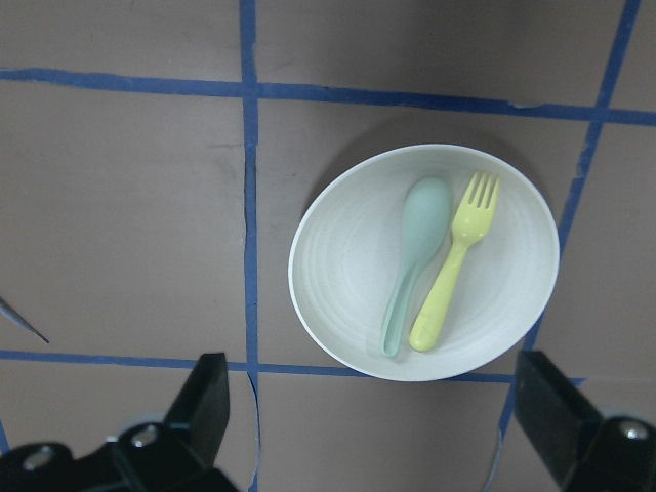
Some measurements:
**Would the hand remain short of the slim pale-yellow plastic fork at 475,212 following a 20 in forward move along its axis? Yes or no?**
no

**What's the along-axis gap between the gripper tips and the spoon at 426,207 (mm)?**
Measured along the approach axis, the fingertips are short of the spoon at 426,207 by 198 mm.

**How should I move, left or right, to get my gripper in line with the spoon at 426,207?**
The side of the gripper that the spoon at 426,207 is on is the right.

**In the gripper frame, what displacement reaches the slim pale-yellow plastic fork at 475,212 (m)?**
In the end effector's own frame, reaching the slim pale-yellow plastic fork at 475,212 takes a move of 0.083 m to the right, 0.023 m up and 0.192 m forward.

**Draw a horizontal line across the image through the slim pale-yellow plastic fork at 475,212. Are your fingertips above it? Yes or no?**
No.

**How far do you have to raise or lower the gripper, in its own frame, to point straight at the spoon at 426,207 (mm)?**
For the arm to point straight at the spoon at 426,207, its up/down shift in gripper coordinates is 26 mm up.

